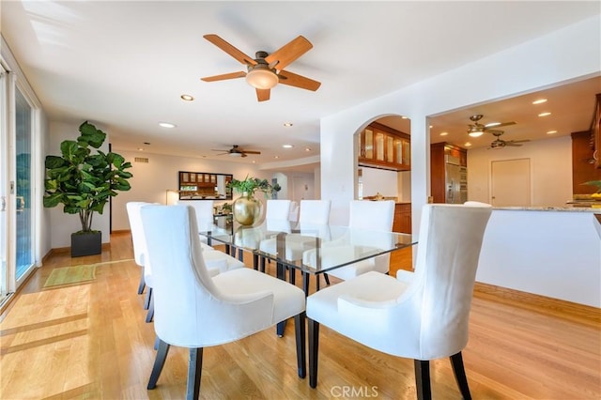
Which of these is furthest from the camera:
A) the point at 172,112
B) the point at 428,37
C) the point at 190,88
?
the point at 172,112

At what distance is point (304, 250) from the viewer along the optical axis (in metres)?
1.71

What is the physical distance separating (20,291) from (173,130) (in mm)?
3252

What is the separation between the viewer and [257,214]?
9.28 ft

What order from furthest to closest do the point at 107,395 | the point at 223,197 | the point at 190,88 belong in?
the point at 223,197 > the point at 190,88 > the point at 107,395

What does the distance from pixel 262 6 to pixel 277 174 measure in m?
8.97

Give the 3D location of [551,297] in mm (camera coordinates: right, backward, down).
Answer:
(2230, -2180, 863)

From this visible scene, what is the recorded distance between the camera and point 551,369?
1.40 m

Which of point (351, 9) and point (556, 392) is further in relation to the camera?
point (351, 9)

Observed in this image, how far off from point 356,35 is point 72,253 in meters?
5.10

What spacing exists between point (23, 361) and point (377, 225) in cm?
273

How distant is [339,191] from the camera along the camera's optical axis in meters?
3.94

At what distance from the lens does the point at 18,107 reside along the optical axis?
282 cm

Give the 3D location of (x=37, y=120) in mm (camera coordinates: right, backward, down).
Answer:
(-3636, -3389, -1095)

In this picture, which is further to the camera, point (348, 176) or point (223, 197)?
point (223, 197)

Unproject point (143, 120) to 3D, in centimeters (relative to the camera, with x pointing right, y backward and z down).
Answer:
(-267, -417, -135)

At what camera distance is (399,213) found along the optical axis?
499 cm

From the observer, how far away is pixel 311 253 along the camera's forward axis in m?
1.63

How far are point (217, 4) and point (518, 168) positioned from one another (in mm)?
7353

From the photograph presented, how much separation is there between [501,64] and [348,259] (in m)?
2.37

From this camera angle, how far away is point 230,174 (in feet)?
29.4

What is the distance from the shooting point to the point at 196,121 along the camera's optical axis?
425 centimetres
